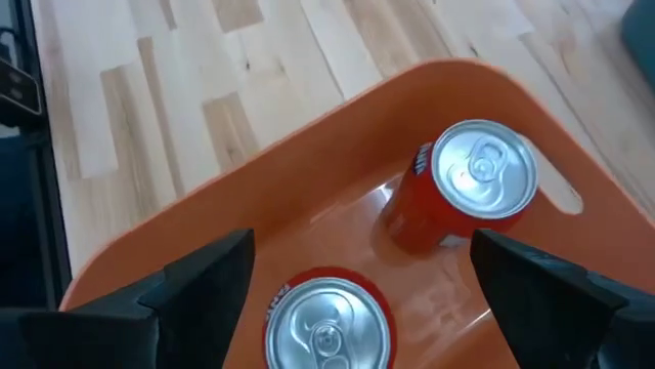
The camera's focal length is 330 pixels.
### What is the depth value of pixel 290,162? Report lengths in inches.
8.3

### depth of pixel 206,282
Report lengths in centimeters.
7.5

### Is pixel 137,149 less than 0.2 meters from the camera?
no

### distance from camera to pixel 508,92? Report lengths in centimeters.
19.3

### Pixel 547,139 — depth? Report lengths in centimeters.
18.9

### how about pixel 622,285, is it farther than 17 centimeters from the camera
no

